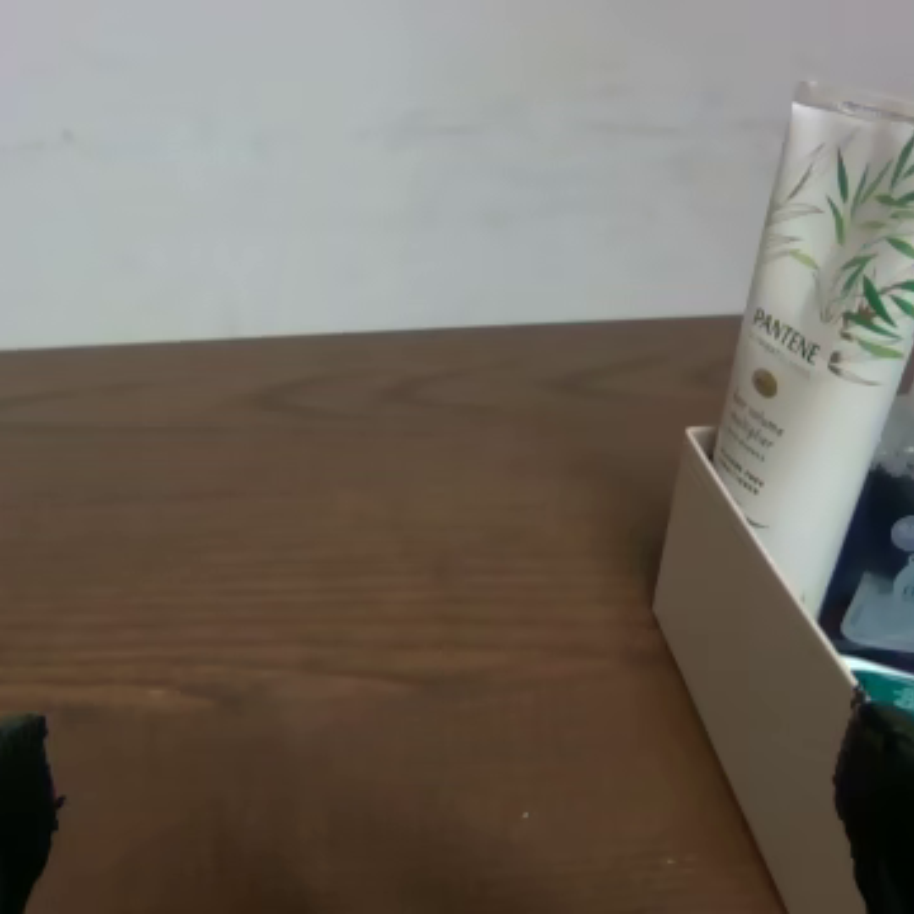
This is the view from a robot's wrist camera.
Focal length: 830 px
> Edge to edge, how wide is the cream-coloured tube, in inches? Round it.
2 in
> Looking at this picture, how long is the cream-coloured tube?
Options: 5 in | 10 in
5 in
